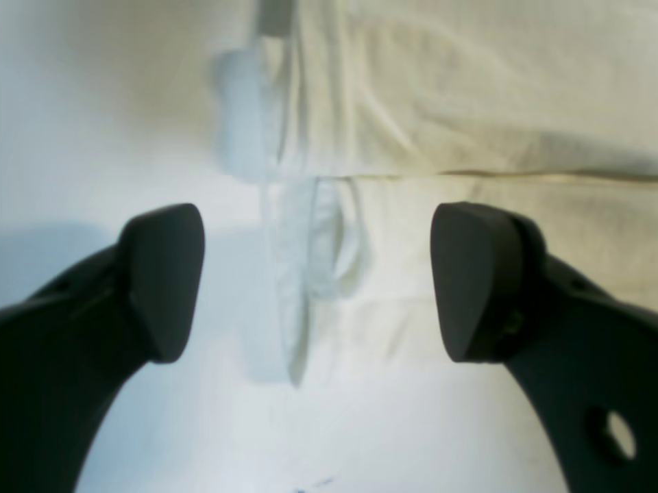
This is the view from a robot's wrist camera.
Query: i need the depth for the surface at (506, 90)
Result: 16.3 centimeters
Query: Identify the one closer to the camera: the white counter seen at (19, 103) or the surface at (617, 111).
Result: The white counter seen at (19, 103)
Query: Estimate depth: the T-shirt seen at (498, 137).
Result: 16.4 centimeters
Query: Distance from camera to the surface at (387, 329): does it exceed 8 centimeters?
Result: Yes
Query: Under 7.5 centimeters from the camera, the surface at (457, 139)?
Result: No
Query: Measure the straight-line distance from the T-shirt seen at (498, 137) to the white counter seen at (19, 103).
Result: 19.2 centimeters
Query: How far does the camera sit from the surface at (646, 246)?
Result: 18.1 centimeters
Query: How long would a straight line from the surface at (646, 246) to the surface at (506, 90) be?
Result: 10.5 centimeters
